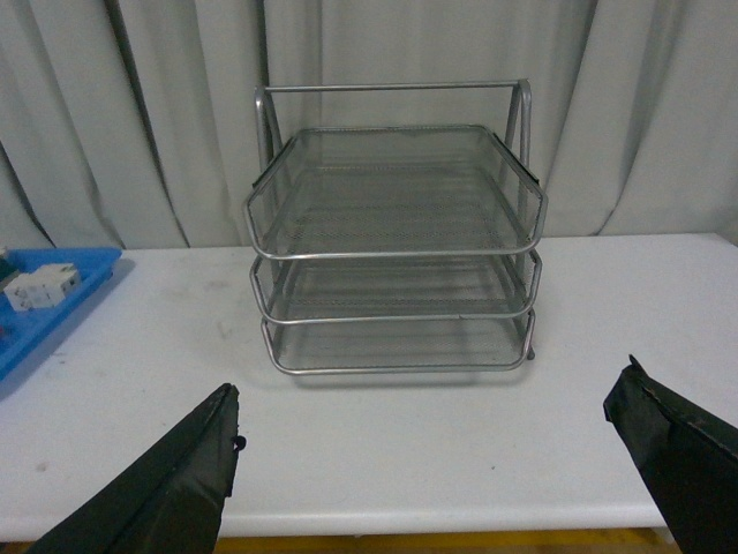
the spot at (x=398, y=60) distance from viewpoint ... 58.2 cm.
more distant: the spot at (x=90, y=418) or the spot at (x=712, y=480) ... The spot at (x=90, y=418).
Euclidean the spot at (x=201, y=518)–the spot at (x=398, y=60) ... 60.0 cm.
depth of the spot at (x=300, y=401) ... 45.4 cm.
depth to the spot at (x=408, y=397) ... 45.5 cm.
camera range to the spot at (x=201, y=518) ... 8.2 cm.
